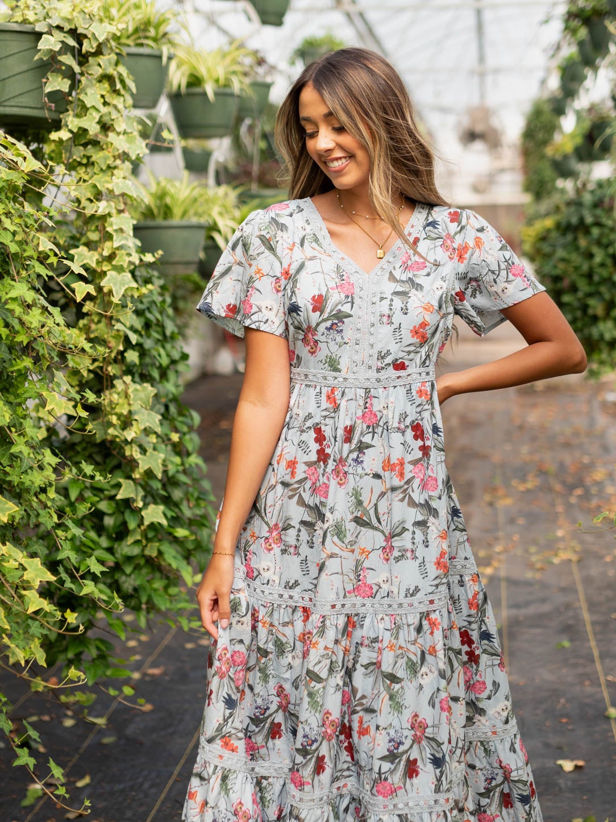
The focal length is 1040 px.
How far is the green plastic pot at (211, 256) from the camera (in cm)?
417.6
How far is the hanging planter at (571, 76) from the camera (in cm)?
760.5
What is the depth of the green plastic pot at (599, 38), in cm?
650.0
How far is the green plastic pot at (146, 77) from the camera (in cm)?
298.8
